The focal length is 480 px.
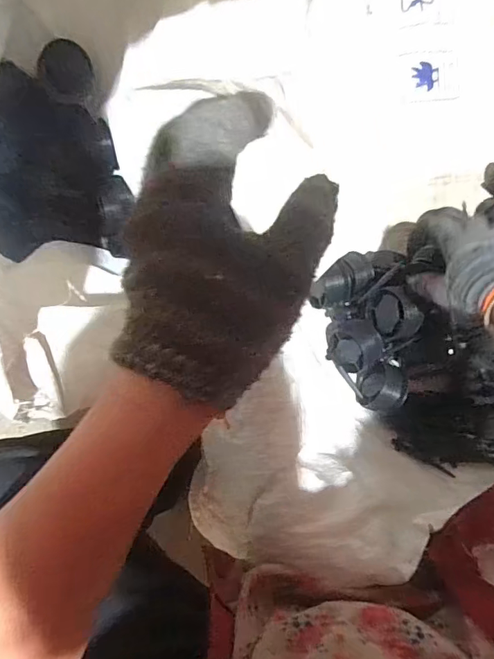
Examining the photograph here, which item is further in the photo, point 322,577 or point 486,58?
point 486,58

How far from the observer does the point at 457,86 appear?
69.0 cm

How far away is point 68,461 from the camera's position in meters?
0.197

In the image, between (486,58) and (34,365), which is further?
(486,58)

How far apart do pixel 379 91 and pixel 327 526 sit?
0.568 metres

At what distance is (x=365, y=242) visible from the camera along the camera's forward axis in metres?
0.649

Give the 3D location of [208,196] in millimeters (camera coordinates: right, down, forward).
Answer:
(-14, -48, 188)

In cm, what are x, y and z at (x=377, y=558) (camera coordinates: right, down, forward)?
(11.5, 20.2, 40.3)

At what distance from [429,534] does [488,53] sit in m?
0.630

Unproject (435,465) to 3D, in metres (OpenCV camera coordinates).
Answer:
(0.218, 0.159, 0.544)

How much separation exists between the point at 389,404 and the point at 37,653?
44.4 centimetres

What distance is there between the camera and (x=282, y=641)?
34.3 centimetres

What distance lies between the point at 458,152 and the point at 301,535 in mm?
547

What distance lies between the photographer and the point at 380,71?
68.4 cm

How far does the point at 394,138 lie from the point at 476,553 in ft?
1.725

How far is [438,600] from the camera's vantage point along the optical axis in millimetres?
404

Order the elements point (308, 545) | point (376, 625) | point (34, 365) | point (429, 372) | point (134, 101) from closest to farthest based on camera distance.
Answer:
point (34, 365) < point (376, 625) < point (308, 545) < point (134, 101) < point (429, 372)

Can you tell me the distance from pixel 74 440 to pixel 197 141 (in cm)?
13.1

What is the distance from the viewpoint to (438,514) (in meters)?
0.450

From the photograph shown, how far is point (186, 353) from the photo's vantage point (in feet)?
0.576

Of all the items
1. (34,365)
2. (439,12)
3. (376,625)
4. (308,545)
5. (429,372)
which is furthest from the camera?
(439,12)

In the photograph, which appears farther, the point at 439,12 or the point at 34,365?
the point at 439,12

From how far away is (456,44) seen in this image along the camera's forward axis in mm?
688
